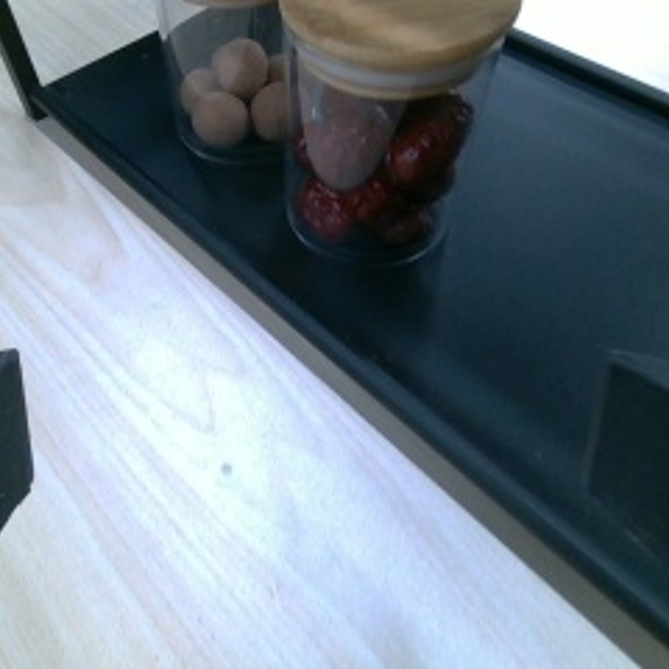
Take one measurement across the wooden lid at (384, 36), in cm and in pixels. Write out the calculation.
True span ≈ 5.4 cm
Endpoints: (296, 36), (503, 36)
Span in the image = 503 - 296 = 207 px
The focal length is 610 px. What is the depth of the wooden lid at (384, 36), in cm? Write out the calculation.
Depth = focal length * true span / span in the image = 610 * 5.4 / 207 = 15.9 cm
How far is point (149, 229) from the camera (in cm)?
25.5
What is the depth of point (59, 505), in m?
0.19
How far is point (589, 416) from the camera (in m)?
0.19
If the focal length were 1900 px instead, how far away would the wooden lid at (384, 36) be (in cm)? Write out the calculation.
Depth = focal length * true span / span in the image = 1900 * 5.4 / 207 = 49.6 cm
